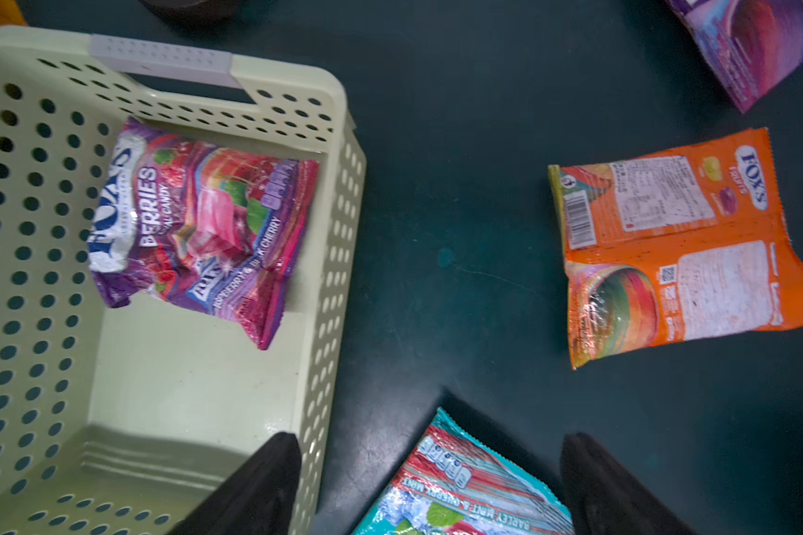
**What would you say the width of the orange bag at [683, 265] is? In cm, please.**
16.1

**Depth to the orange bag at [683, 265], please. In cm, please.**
22.1

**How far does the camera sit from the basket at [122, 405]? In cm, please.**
24.8

